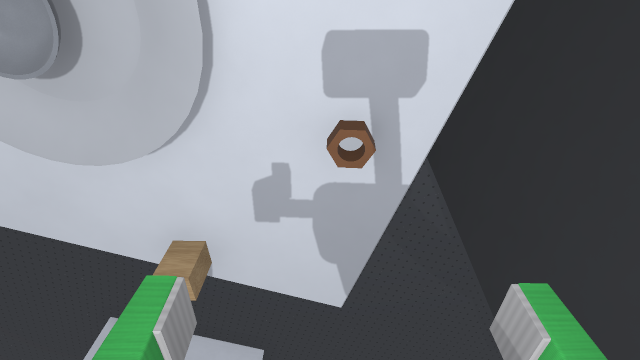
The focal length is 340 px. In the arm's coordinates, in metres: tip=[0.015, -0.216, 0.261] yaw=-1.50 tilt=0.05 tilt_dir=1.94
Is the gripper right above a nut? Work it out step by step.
Nut: pixel (353, 155)
Going straight down, the gripper lands at: (343, 99)
Gap right in the picture: about 0.011 m
Gap up in the picture: about -0.042 m
Picture right, in the arm's axes = (cos(yaw), sin(yaw)) = (cos(-1.50), sin(-1.50)) = (0.071, -0.997)
Picture up, in the arm's axes = (-sin(yaw), cos(yaw)) = (0.997, 0.071)
Move = gap right * picture right + gap up * picture up = 0.011 * (0.071, -0.997) + (-0.042) * (0.997, 0.071) = (-0.041, -0.014) m
Target = tip + move = (0.015, -0.216) + (-0.041, -0.014) = (-0.026, -0.230) m
Distance to move = sqrt((-0.041)^2 + (-0.014)^2) = 0.043 m
Lined up (within 0.02 m)? 0.043 >= 0.02, so no
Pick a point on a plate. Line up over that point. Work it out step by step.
Plate: pixel (108, 83)
Going straight down, the gripper lands at: (343, 99)
Gap right in the picture: about -0.172 m
Gap up in the picture: about 0.006 m
Picture right, in the arm's axes = (cos(yaw), sin(yaw)) = (cos(-1.50), sin(-1.50)) = (0.071, -0.997)
Picture up, in the arm's axes = (-sin(yaw), cos(yaw)) = (0.997, 0.071)
Move = gap right * picture right + gap up * picture up = -0.172 * (0.071, -0.997) + 0.006 * (0.997, 0.071) = (-0.006, 0.172) m
Target = tip + move = (0.015, -0.216) + (-0.006, 0.172) = (0.009, -0.044) m
Distance to move = sqrt((-0.006)^2 + 0.172^2) = 0.172 m
Lined up already (within 0.02 m)? 0.172 >= 0.02, so no
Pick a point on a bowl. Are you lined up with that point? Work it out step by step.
Bowl: pixel (28, 37)
Going straight down, the gripper lands at: (343, 99)
Gap right in the picture: about -0.214 m
Gap up in the picture: about 0.037 m
Picture right, in the arm's axes = (cos(yaw), sin(yaw)) = (cos(-1.50), sin(-1.50)) = (0.071, -0.997)
Picture up, in the arm's axes = (-sin(yaw), cos(yaw)) = (0.997, 0.071)
Move = gap right * picture right + gap up * picture up = -0.214 * (0.071, -0.997) + 0.037 * (0.997, 0.071) = (0.022, 0.216) m
Target = tip + move = (0.015, -0.216) + (0.022, 0.216) = (0.037, 0.000) m
Distance to move = sqrt(0.022^2 + 0.216^2) = 0.217 m
Lined up (within 0.02 m)? 0.217 >= 0.02, so no
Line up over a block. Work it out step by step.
Block: pixel (186, 264)
Going straight down, the gripper lands at: (343, 99)
Gap right in the picture: about -0.135 m
Gap up in the picture: about -0.153 m
Picture right, in the arm's axes = (cos(yaw), sin(yaw)) = (cos(-1.50), sin(-1.50)) = (0.071, -0.997)
Picture up, in the arm's axes = (-sin(yaw), cos(yaw)) = (0.997, 0.071)
Move = gap right * picture right + gap up * picture up = -0.135 * (0.071, -0.997) + (-0.153) * (0.997, 0.071) = (-0.162, 0.124) m
Target = tip + move = (0.015, -0.216) + (-0.162, 0.124) = (-0.147, -0.092) m
Distance to move = sqrt((-0.162)^2 + 0.124^2) = 0.204 m
Lined up already (within 0.02 m)? 0.204 >= 0.02, so no
